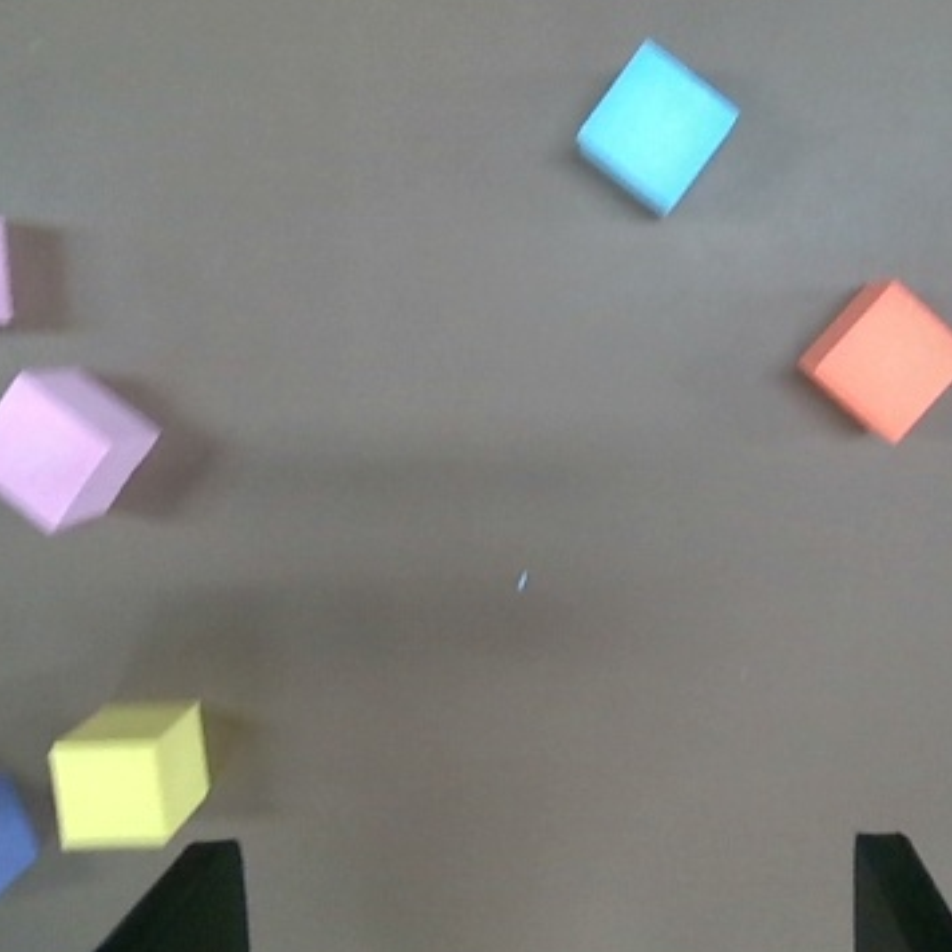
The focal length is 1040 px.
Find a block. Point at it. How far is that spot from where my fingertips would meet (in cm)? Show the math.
Where the fingertips would meet: at (550, 854), depth ~ 16.4 cm
Block: at (656, 127), depth ~ 52.7 cm
Forward = object depth - fingertip depth = 52.7 - 16.4 = 36.3 cm
Right of the fingertips ~ 3.0 cm
Down from the fingertips ~ -23.8 cm
Total distance = sqrt(forward**2 + right**2 + down**2) = sqrt(36.3**2 + 3.0**2 + (-23.8)**2) = 43.5 cm
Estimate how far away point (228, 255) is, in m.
0.596
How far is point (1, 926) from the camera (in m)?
0.667
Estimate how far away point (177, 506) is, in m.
0.621
